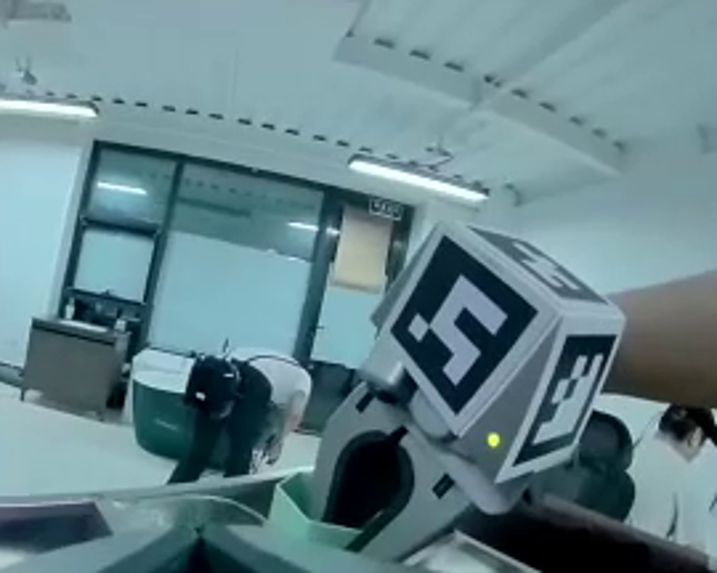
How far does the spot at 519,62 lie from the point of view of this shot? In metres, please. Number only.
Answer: 2.952
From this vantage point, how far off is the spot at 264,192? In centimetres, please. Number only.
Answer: 503.5
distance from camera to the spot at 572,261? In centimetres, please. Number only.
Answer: 430.7
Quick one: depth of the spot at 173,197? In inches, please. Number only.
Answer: 183.4
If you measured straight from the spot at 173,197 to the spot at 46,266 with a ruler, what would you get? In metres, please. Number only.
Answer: 1.910
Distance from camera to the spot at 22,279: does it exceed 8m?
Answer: No
